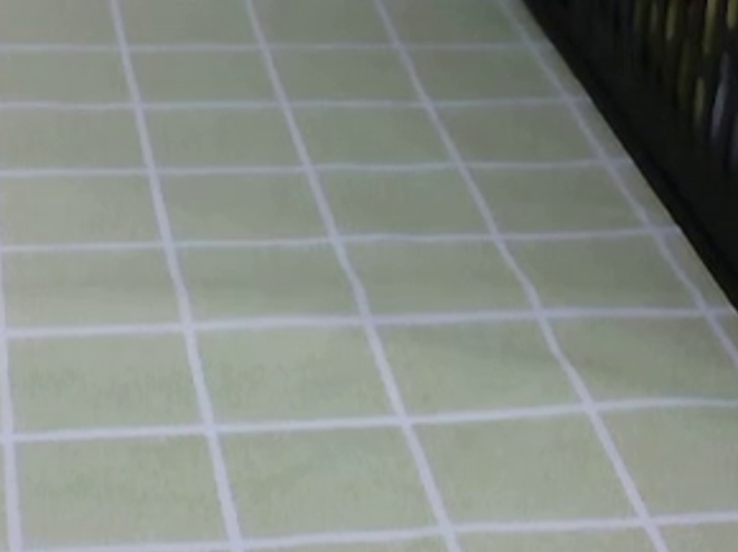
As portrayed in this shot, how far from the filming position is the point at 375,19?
58.8 centimetres

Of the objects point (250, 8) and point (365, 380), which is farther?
point (250, 8)

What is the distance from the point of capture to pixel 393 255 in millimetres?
455

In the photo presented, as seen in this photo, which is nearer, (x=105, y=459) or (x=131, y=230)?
(x=105, y=459)

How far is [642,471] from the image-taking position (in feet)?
1.265

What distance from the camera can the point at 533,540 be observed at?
1.180ft

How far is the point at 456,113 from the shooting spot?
1.751 ft

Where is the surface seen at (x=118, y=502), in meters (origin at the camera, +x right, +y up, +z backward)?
(-0.058, -0.052, -0.353)

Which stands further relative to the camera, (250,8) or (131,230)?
(250,8)

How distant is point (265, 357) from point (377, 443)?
0.141 feet

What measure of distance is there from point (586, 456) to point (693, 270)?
0.329 ft

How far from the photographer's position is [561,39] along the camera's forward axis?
582 millimetres

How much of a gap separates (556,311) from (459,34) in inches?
7.00

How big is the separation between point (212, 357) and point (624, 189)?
16.4 centimetres

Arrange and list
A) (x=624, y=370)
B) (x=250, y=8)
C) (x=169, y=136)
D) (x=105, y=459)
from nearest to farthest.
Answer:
(x=105, y=459), (x=624, y=370), (x=169, y=136), (x=250, y=8)

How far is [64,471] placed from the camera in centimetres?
36.0

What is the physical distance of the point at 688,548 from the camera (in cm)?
36.4

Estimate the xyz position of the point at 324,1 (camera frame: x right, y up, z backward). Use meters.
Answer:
(-0.017, 0.103, -0.596)

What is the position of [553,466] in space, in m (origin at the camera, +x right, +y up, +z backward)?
(0.045, -0.047, -0.382)

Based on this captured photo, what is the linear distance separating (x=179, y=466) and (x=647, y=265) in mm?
169

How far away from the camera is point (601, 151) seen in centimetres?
52.1

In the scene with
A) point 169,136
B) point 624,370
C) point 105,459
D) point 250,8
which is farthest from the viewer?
point 250,8

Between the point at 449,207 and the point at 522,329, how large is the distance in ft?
0.210
